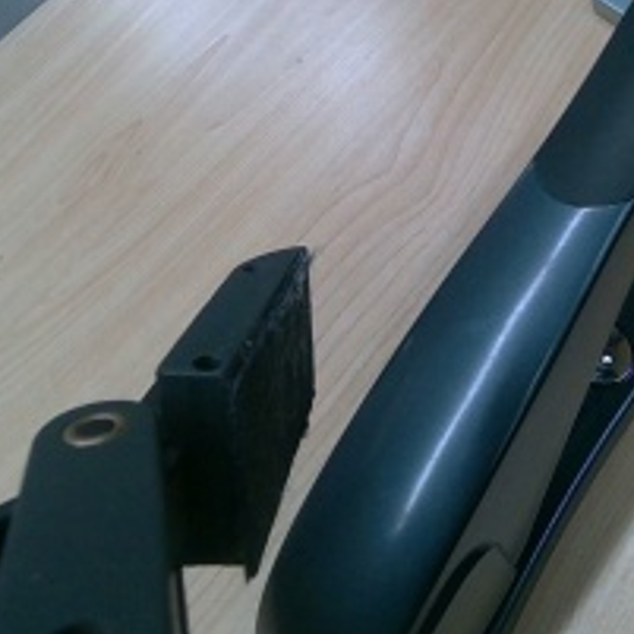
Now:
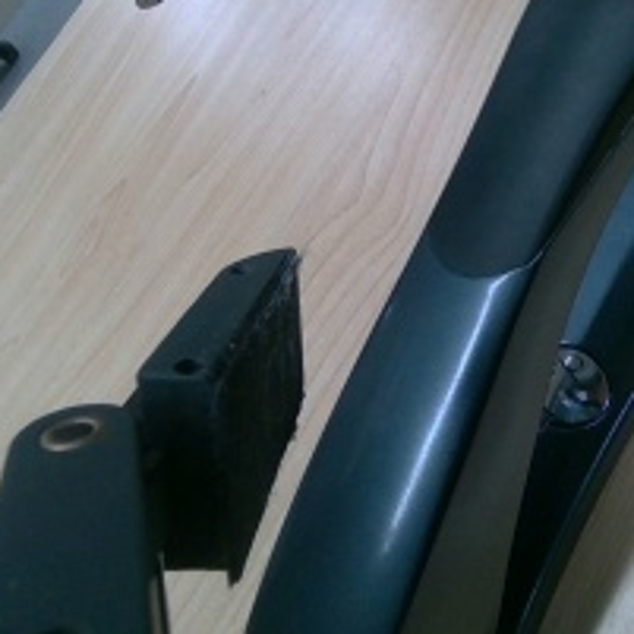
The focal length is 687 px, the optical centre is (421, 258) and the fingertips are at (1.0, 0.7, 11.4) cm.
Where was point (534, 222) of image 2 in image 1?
out of view
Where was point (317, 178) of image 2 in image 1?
[348, 144]
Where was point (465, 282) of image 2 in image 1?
[568, 209]
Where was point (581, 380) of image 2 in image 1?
[610, 349]
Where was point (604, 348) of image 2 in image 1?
[630, 324]
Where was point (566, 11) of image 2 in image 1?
out of view
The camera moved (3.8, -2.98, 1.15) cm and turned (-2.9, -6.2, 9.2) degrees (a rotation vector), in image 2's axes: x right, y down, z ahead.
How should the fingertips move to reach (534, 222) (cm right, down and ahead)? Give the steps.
Same point in image 1: out of view, so can't triangulate
Estimated depth ≈ 13.4 cm
Right of the camera = (x - centre x) * depth / focal length = (534 - 421) * 13.4 / 687 = 2.2 cm
Down from the camera = (y - centre y) * depth / focal length = (222 - 258) * 13.4 / 687 = -0.7 cm
Offset = (right, down, depth) - fingertips = (2.2, -0.7, 13.4) - (1.0, 0.7, 11.4) = (1.2, -1.4, 2.0) cm
Between the fingers? no
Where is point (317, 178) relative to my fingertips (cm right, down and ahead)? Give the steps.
Same point in image 1: (348, 144)
Lens distortion: small
Without the rotation = (348, 144) rotated by (2.9, 6.2, -9.2) degrees = (402, 116)
Shift in x = 402 - 317 = 85 px
Pixels from centre = 402 - 421 = -19 px
Depth = (focal length * move right - pixels from centre * move ahead) / shift = (687 * 3.8 - (-19) * 1.15) / 85 = (2610.6 - (-21.85)) / 85 = 2632.45 / 85 = 31.0 cm
Right of the camera = (x - centre x) * depth / focal length = (317 - 421) * 31.0 / 687 = -4.7 cm
Down from the camera = (y - centre y) * depth / focal length = (178 - 258) * 31.0 / 687 = -3.6 cm
Offset = (right, down, depth) - fingertips = (-4.7, -3.6, 31.0) - (1.0, 0.7, 11.4) = (-5.7, -4.3, 19.6) cm
Between the fingers? no
